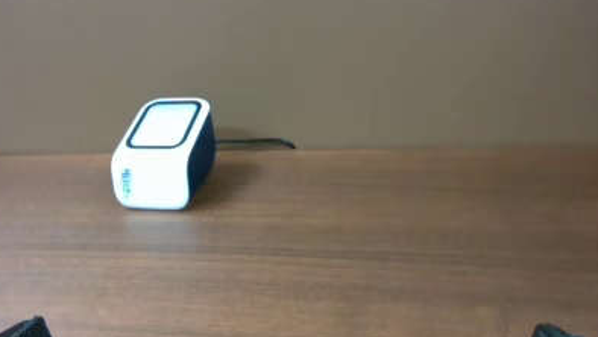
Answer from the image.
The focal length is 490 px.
grip width for the scanner at (161, 154) ... 11 cm.
the scanner at (161, 154) z-depth ... 51 cm.
